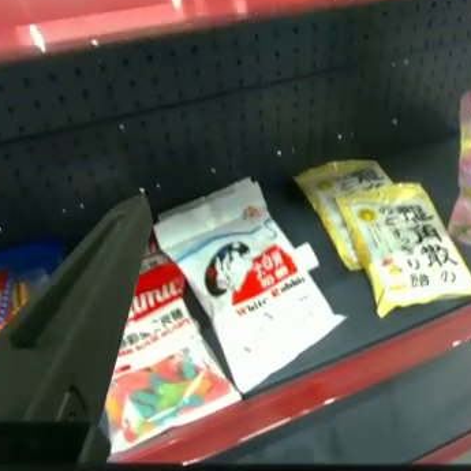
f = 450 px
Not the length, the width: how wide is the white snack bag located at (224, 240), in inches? approx. 4.8in
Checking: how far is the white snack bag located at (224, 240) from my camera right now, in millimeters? approx. 531mm
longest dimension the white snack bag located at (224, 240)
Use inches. approx. 8.4in
